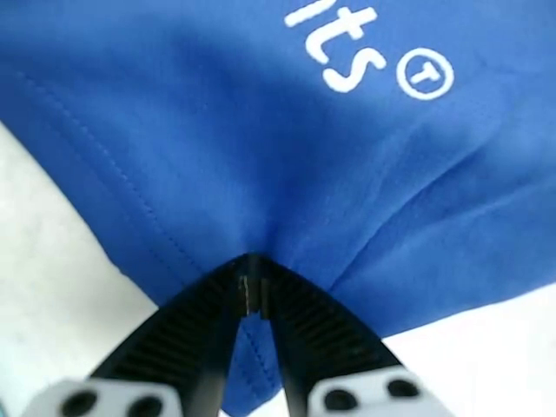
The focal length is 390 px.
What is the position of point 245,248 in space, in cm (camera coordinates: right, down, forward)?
(-1.1, 1.3, 12.9)

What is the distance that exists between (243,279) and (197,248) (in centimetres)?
2.0

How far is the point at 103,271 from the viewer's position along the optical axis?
123mm

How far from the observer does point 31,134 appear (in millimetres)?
116

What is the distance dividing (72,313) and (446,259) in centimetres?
12.3

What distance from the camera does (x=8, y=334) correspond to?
132 millimetres

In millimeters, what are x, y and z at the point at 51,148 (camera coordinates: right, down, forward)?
(-67, -18, 118)

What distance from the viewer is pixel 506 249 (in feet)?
0.423

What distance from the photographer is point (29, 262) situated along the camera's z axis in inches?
4.82

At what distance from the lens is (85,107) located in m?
0.117

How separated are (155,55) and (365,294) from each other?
98mm

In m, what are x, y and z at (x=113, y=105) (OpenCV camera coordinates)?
(-0.049, -0.031, 0.118)

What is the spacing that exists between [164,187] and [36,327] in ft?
0.211

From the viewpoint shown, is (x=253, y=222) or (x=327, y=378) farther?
(x=253, y=222)

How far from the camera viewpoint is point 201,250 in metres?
0.126

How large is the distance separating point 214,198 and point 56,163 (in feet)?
0.157

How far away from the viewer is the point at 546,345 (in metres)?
0.125

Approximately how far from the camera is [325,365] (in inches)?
3.29

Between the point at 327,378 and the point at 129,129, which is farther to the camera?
the point at 129,129

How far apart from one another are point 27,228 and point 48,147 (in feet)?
0.083

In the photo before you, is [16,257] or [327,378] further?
[16,257]
